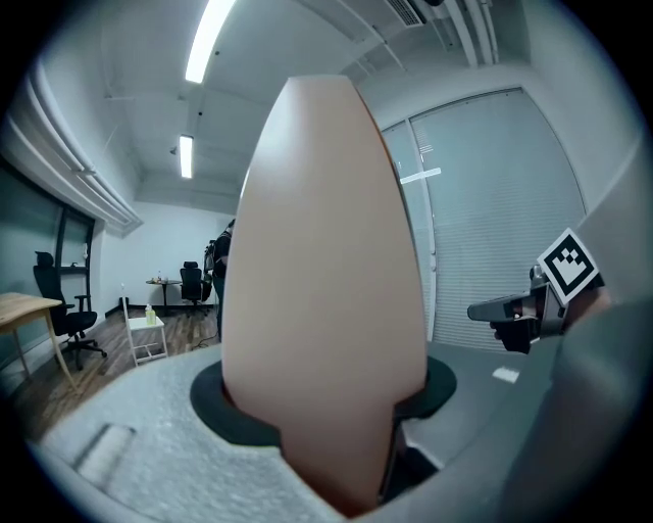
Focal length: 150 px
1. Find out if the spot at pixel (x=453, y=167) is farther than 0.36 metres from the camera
Yes.
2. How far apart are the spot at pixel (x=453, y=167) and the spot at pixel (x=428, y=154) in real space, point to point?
Around 0.23 metres.
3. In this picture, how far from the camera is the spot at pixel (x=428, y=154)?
Around 0.93 metres.
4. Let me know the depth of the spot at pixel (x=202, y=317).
Around 2.72 metres.
